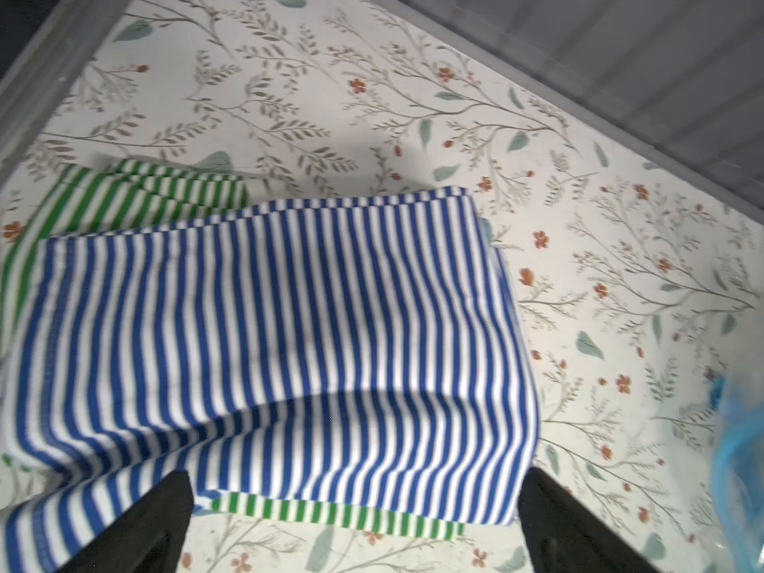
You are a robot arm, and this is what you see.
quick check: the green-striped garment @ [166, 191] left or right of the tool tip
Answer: Left
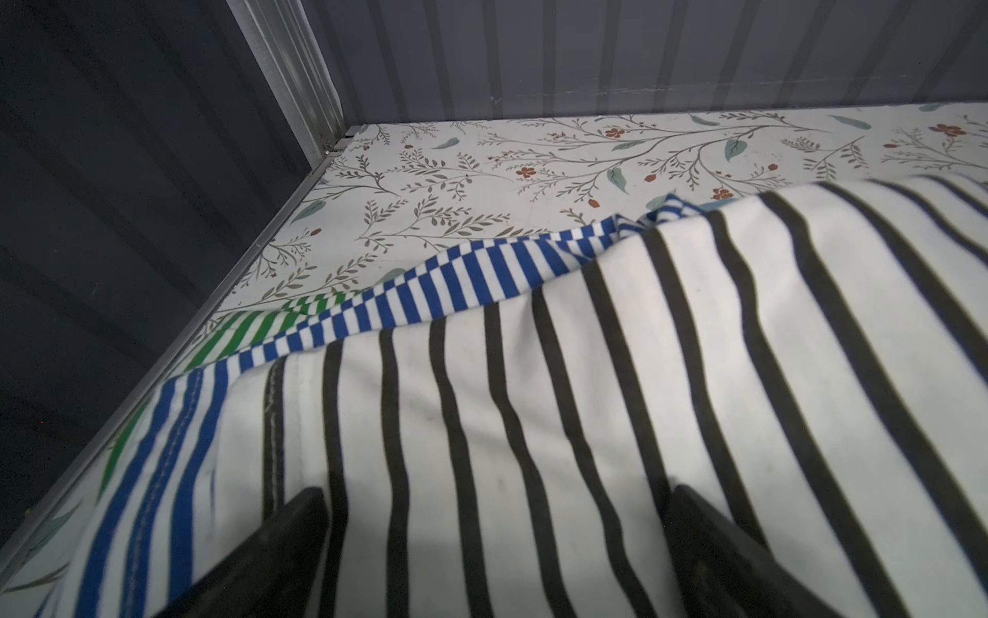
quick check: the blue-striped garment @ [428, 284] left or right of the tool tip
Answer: Left
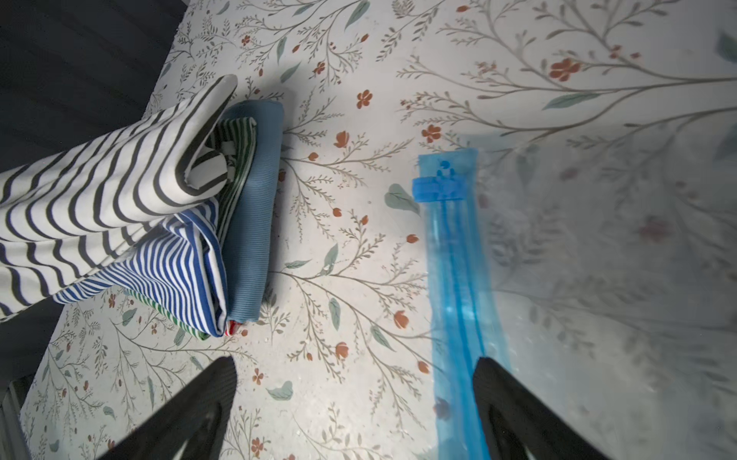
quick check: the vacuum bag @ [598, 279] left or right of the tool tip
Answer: Right
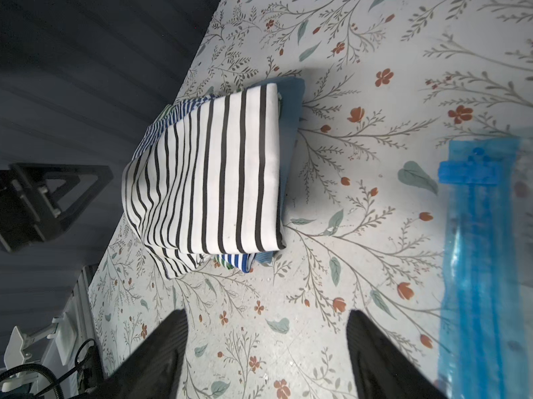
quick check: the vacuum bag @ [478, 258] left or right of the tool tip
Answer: Right
